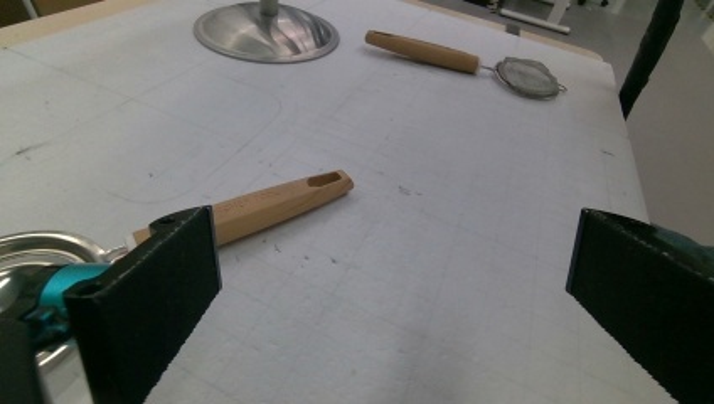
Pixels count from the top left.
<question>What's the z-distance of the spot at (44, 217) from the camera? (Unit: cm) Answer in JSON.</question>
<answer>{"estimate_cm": 18.7}</answer>
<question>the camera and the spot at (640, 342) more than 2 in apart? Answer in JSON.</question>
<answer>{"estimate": true}</answer>
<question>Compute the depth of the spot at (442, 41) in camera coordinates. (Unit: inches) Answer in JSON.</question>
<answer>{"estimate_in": 17.5}</answer>
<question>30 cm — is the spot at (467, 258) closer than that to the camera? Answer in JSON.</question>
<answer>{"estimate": true}</answer>
